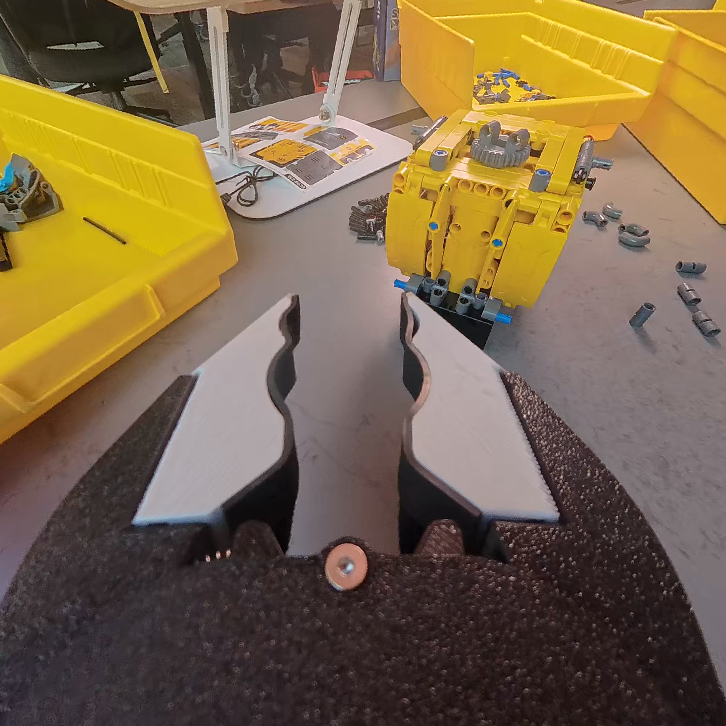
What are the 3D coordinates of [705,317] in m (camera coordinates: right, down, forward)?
(0.222, -0.031, 0.240)

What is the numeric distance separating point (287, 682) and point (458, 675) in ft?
0.065

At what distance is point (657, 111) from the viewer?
37.7cm

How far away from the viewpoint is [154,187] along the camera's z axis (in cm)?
23.4

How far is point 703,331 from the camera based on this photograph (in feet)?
0.788

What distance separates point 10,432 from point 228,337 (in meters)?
0.116

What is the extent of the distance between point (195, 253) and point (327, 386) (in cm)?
11.2

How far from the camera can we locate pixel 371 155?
15.30 inches

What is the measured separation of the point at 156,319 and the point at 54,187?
0.233 metres

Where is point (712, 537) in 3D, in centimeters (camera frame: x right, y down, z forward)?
(15.4, 7.5, 17.1)

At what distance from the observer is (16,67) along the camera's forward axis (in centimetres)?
163.6

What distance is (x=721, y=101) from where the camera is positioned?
301 mm

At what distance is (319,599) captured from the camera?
51 millimetres

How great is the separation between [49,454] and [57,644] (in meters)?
0.188

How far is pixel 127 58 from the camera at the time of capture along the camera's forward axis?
1.549 m

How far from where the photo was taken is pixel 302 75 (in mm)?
2253

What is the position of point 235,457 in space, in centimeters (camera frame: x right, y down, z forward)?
(-2.6, 1.8, 7.4)

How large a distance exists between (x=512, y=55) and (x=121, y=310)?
2.225 feet
